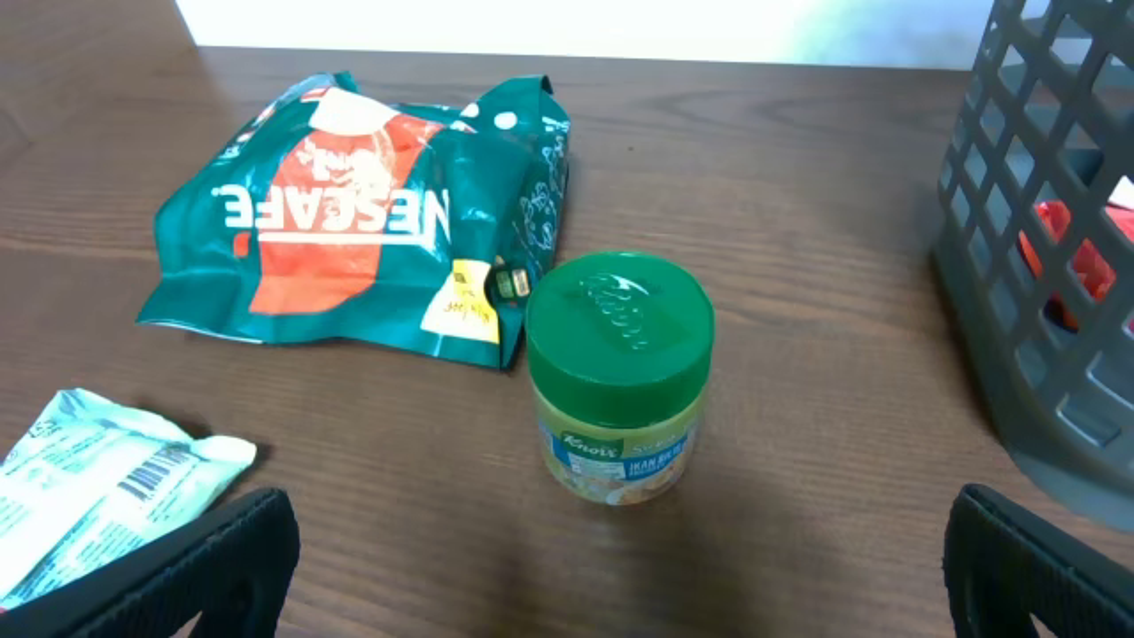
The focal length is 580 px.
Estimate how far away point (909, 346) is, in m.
0.292
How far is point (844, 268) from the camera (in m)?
0.337
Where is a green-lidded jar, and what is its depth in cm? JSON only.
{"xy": [621, 309], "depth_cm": 20.0}
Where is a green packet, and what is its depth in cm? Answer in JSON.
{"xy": [360, 229], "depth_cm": 29.1}
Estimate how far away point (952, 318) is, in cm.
30.5
